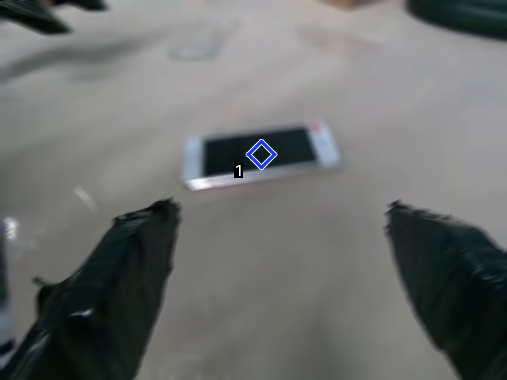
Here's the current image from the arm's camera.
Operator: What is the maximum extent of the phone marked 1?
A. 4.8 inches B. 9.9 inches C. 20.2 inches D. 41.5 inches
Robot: A.
